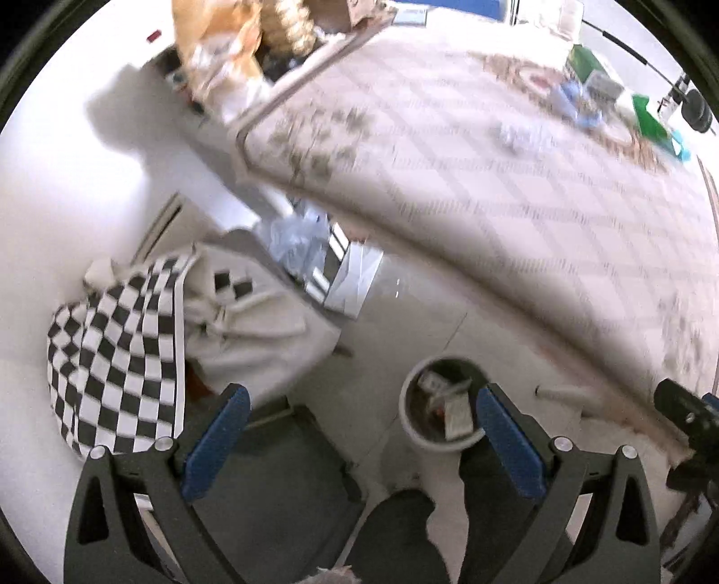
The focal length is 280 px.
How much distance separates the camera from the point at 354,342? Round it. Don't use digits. ninety-three centimetres
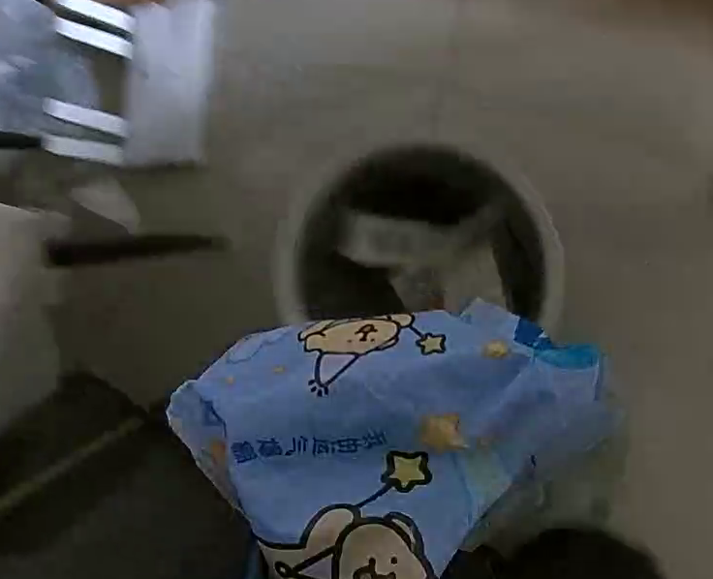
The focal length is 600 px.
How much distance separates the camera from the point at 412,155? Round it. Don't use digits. fifty-one centimetres
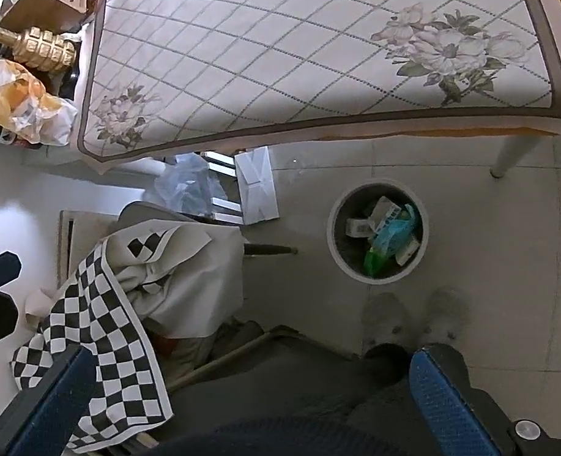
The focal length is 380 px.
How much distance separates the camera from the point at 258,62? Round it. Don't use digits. fifty centimetres
